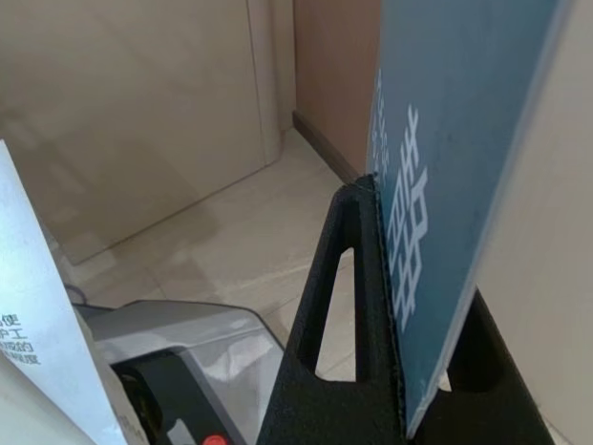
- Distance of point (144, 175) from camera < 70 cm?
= no
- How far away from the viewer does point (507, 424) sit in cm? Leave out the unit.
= 7.7
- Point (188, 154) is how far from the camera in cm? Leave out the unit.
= 106.3
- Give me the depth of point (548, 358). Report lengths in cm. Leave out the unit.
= 79.5
